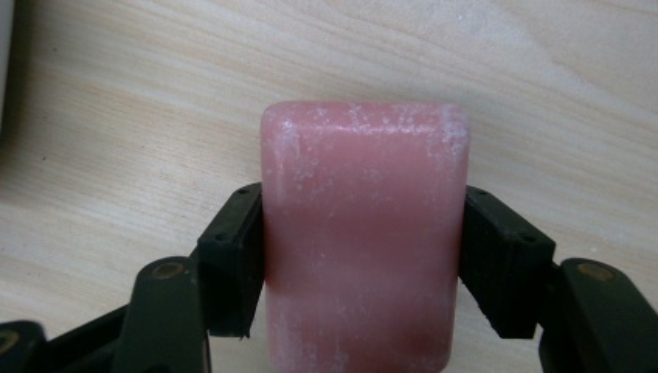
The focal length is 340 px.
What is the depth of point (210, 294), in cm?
7.3
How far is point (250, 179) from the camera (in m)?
0.13
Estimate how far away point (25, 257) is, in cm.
14.4
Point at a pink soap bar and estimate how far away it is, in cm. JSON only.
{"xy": [363, 160], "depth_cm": 7.8}
